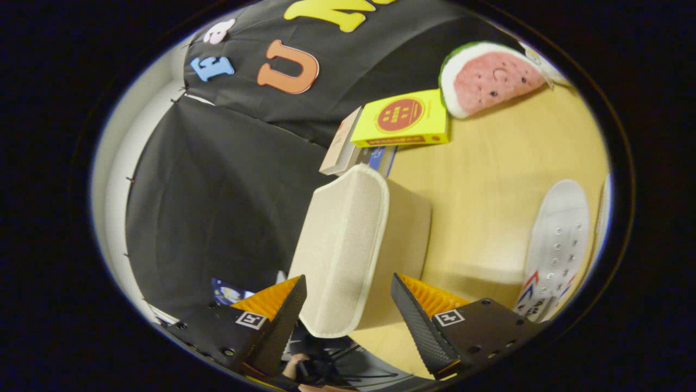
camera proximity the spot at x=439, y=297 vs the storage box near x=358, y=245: the spot at x=439, y=297
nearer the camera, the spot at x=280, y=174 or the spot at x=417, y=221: the spot at x=417, y=221
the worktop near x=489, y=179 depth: 0.221 metres
